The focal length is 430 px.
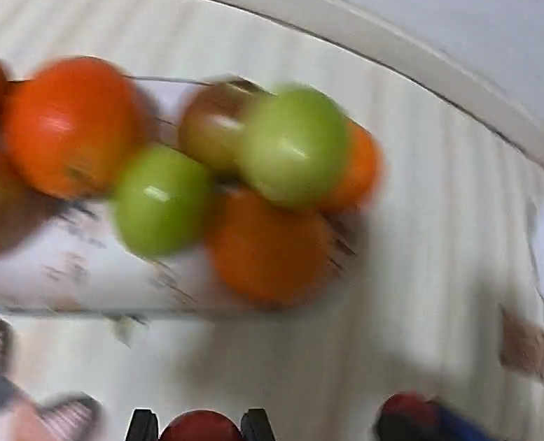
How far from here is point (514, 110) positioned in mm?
411

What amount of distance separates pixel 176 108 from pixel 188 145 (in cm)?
5.8

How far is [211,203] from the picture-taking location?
0.225 meters

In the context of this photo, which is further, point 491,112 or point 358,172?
point 491,112

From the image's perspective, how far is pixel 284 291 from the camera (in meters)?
0.230

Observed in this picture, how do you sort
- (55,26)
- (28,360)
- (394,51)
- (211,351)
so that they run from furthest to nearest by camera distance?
(394,51) > (55,26) > (211,351) > (28,360)

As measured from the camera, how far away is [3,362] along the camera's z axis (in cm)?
19.4

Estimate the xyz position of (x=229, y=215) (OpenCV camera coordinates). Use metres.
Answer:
(-0.021, -0.003, 0.222)

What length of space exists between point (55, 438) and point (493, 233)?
390mm

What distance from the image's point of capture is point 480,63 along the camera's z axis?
386 millimetres

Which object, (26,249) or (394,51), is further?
(394,51)

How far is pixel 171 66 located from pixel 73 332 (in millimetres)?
215

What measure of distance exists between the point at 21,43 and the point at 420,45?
354mm

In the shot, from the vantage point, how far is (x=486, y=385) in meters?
0.300

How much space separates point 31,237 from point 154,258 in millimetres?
75

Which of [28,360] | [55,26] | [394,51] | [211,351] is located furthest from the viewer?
[394,51]

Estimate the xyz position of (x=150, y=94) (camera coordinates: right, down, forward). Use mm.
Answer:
(-77, -88, 274)

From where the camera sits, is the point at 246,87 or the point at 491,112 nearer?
the point at 246,87

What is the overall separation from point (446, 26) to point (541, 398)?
1.153 feet

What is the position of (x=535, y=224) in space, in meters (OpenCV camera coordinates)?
(0.260, -0.010, 0.368)

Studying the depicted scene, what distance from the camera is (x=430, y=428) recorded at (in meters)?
0.149

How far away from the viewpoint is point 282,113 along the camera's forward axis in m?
0.196

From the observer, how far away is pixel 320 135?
0.654 feet
